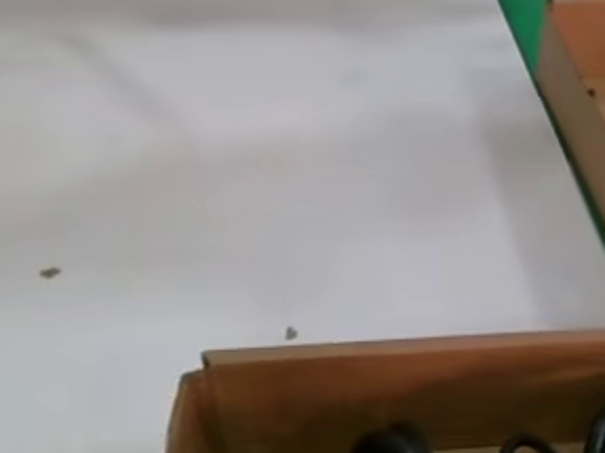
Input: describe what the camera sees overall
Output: A mostly bare white surface with a couple of small dark specks or marks on it. An open brown box with some black items inside is at the bottom, and part of another brown box sits at the upper right beside a green strip. The image is a bit blurry.
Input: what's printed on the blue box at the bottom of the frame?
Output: The box at the bottom is brown, not blue, and no printing is visible on it.
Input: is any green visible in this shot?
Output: Yes, near the upper right.
Input: please estimate depth for point [593, 24]
In cm, please.
Output: Estimated at 50.7 centimetres.
Input: What's the camera's distance to the carton @ [456, 386] in cm?
Output: Roughly 26.9 centimetres from the viewpoint.
